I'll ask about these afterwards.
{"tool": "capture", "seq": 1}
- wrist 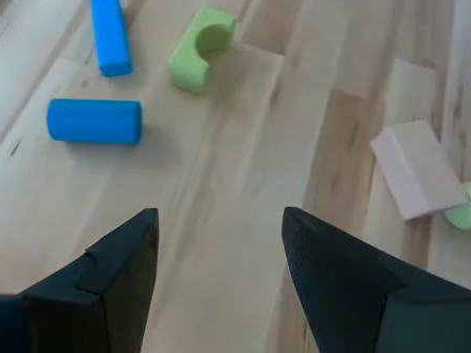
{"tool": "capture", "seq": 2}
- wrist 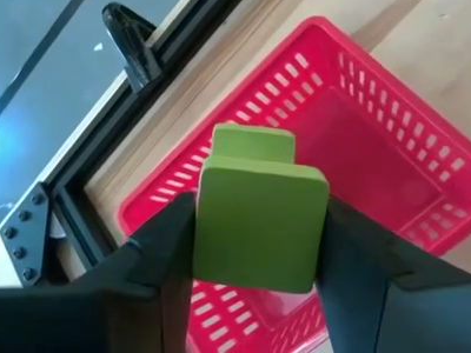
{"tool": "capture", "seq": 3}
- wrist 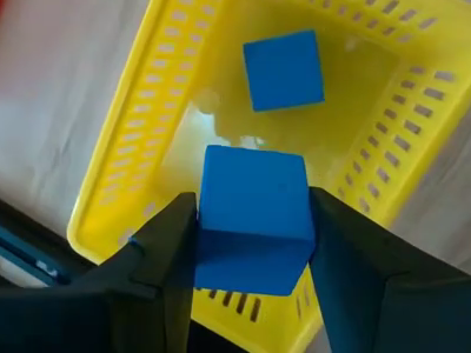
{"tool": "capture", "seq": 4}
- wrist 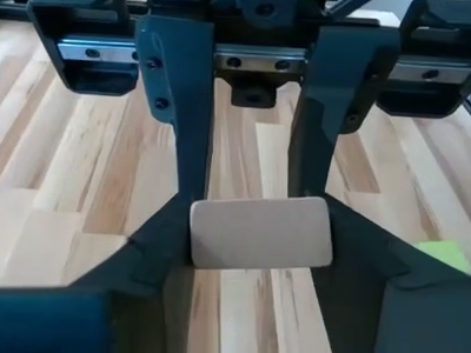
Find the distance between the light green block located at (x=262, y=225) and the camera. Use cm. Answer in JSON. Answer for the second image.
{"estimate_cm": 8.7}
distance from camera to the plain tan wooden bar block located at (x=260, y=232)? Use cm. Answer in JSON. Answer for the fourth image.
{"estimate_cm": 8.5}
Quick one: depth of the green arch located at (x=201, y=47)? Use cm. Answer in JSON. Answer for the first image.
{"estimate_cm": 27.1}
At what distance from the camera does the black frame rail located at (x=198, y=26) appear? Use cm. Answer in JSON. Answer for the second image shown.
{"estimate_cm": 26.8}
